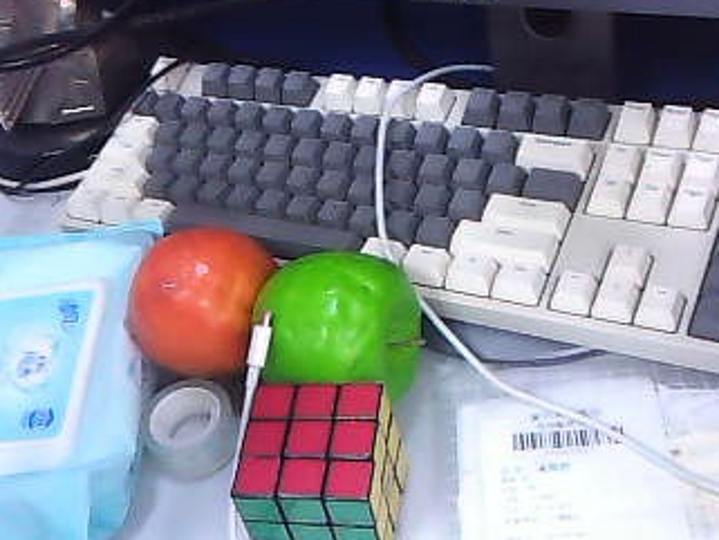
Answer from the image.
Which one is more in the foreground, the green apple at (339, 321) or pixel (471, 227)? green apple at (339, 321)
